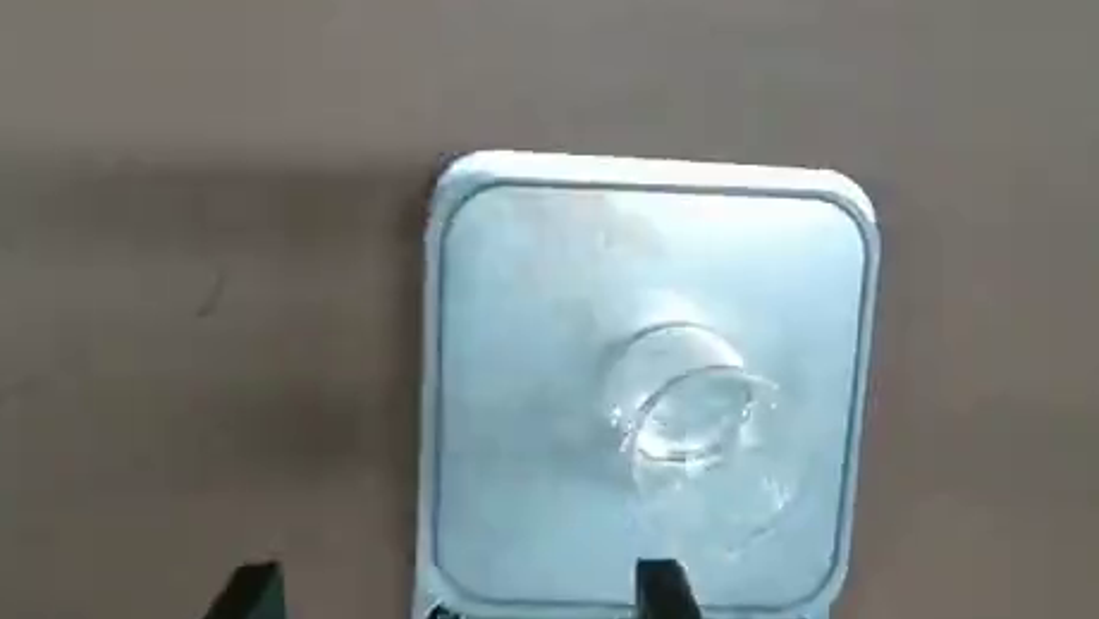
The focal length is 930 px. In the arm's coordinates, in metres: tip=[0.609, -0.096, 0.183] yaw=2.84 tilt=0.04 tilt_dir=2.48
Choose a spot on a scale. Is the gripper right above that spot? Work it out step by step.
Scale: at (648, 326)
Going straight down, the gripper lands at: (476, 380)
Error right in the picture ≈ 0.055 m
Error up in the picture ≈ 0.016 m
Picture right, in the arm's axes = (cos(yaw), sin(yaw)) = (cos(2.84), sin(2.84)) = (-0.955, 0.297)
Picture up, in the arm's axes = (-sin(yaw), cos(yaw)) = (-0.297, -0.955)
Move = error right × picture right + error up × picture up = 0.055 × (-0.955, 0.297) + 0.016 × (-0.297, -0.955) = (-0.057, 0.001) m
New position = tip + move = (0.609, -0.096) + (-0.057, 0.001) = (0.552, -0.095) m
Length of the move = √((-0.057)² + 0.001²) = 0.057 m
Lined up (within 0.02 m)? 0.057 ≥ 0.02, so no
